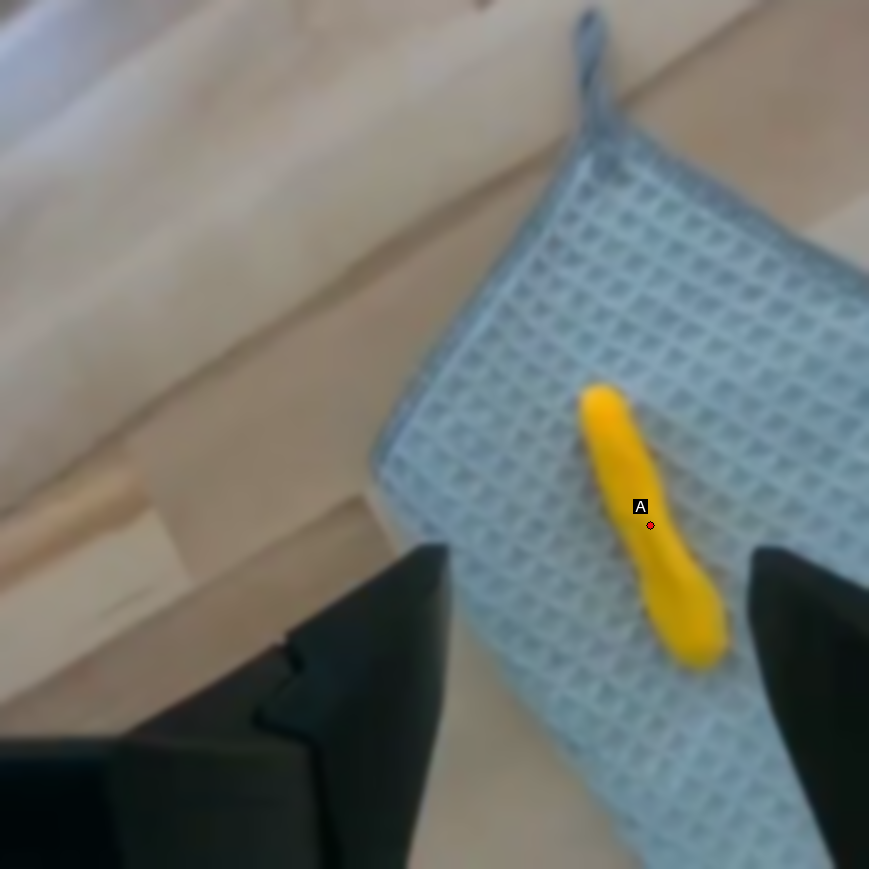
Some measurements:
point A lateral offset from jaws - 23 mm to the right
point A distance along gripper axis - 99 mm
